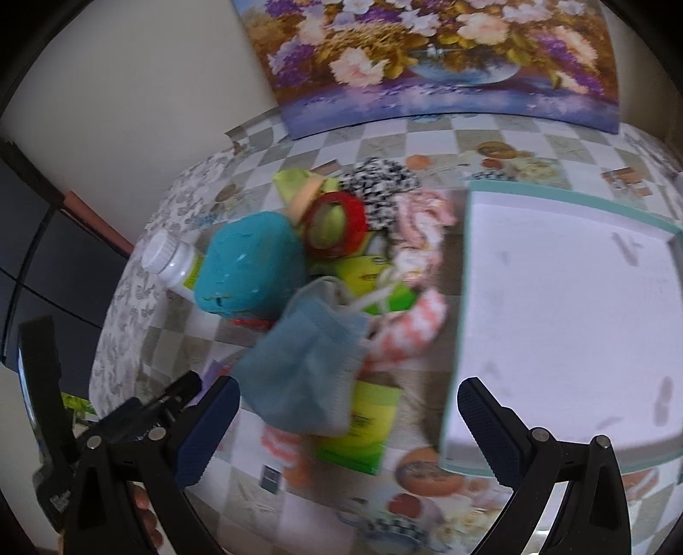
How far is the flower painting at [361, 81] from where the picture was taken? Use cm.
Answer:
29.5 cm.
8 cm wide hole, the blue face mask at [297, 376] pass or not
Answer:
Yes.
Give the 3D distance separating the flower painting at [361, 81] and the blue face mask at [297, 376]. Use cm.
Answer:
40.9 cm.
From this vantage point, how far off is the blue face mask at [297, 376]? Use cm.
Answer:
14.1 cm.
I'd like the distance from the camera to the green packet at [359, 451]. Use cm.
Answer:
15.5 cm.
